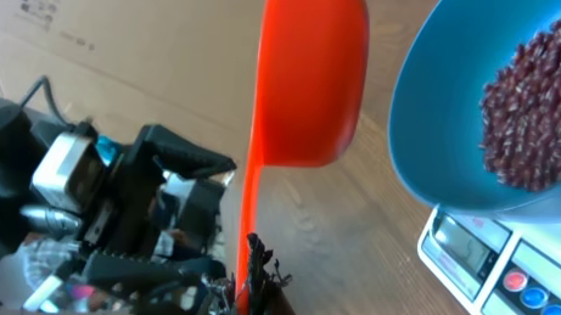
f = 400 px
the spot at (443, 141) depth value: 270 millimetres
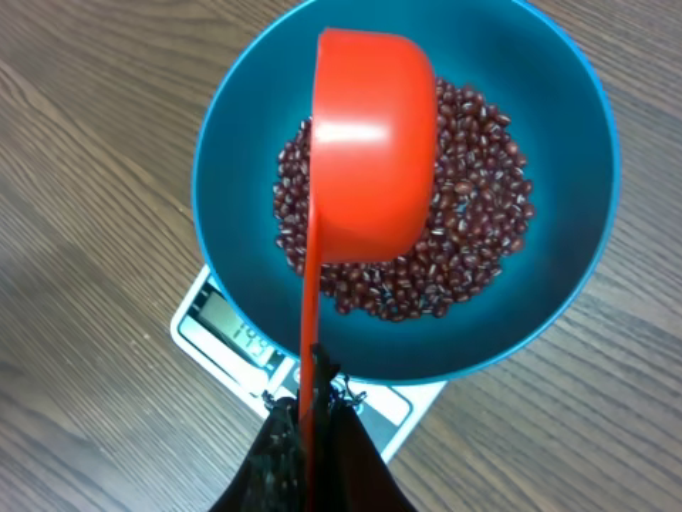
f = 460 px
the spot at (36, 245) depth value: 326 millimetres
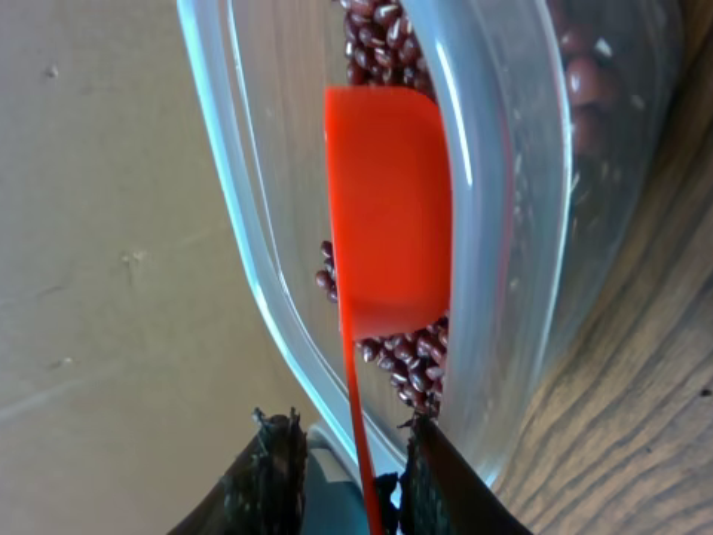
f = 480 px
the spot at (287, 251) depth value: 185 millimetres
